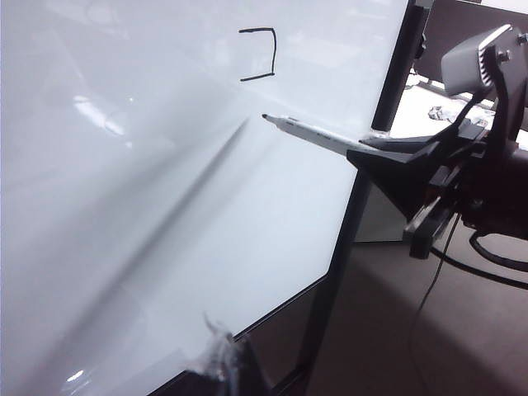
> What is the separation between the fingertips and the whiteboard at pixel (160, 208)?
28.8 centimeters.
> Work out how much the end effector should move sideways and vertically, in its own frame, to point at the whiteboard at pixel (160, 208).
10.1 centimeters to the left and 10.5 centimeters down.
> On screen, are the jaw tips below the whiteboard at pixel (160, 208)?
Yes.
